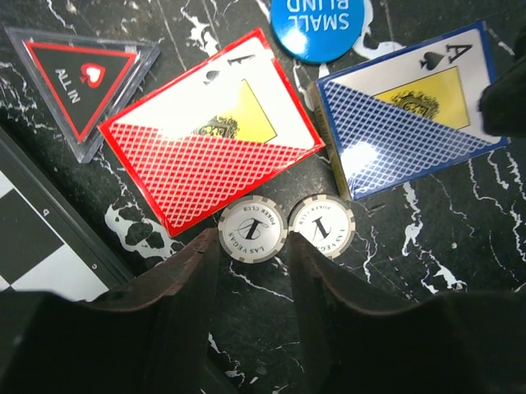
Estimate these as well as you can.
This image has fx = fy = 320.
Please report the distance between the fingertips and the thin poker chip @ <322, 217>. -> around 6 centimetres
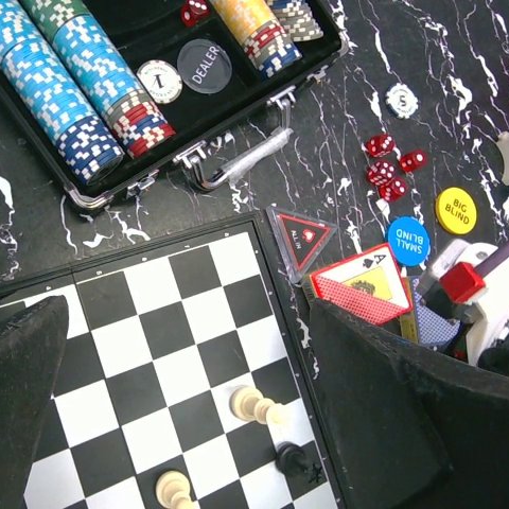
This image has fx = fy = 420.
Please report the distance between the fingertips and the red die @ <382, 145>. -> around 34 centimetres
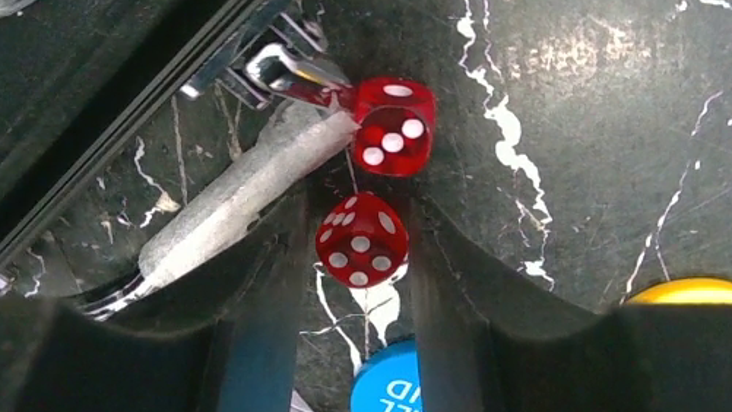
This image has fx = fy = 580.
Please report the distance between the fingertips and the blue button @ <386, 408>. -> around 7 centimetres
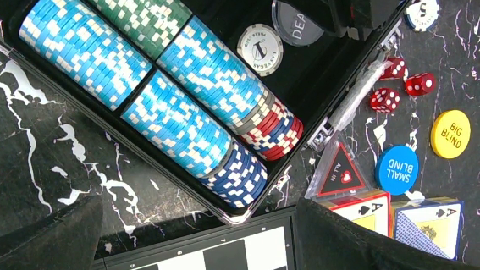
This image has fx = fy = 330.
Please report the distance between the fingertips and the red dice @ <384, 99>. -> around 23 centimetres
